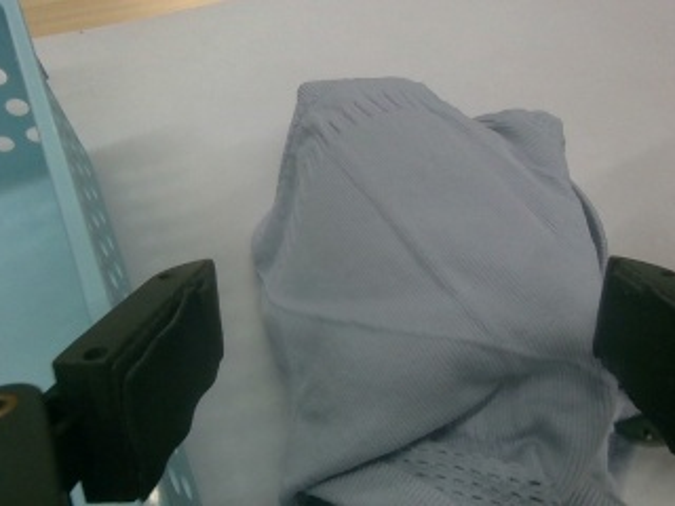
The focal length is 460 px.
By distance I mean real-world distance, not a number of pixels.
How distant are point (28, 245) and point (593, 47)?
389mm

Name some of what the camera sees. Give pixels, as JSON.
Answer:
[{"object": "crumpled pale grey-blue ribbed cloth", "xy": [422, 317]}]

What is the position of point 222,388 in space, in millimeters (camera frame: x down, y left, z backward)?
(56, 47, -190)

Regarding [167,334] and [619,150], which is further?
[619,150]

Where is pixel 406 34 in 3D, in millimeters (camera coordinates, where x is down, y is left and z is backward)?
(-158, -50, -328)

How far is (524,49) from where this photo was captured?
0.328m

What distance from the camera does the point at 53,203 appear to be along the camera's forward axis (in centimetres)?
23.1

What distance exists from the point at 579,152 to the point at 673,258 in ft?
0.269

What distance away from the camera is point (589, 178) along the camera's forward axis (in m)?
0.263

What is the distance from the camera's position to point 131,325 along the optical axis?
0.072 metres

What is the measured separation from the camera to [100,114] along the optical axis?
270 millimetres

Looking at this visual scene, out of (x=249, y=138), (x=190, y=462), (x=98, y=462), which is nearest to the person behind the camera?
(x=98, y=462)

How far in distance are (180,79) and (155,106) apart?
0.028 m

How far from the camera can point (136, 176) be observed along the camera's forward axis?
0.248 m

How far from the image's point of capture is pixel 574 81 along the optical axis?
311 millimetres

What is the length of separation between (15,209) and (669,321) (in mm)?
264

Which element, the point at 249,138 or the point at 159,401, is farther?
the point at 249,138

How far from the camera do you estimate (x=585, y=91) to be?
0.306 meters
